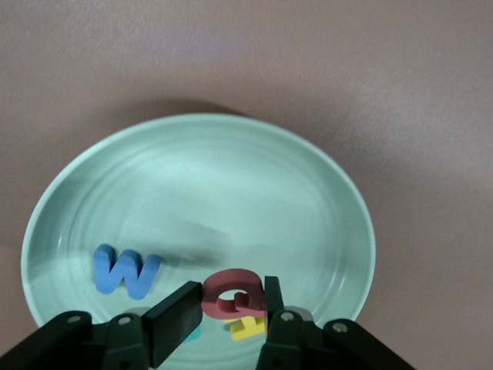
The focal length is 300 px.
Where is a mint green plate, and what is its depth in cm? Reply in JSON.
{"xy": [212, 193], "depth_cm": 17.7}
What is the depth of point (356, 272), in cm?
19.7
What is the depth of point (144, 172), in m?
0.166
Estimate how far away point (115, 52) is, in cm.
14.6
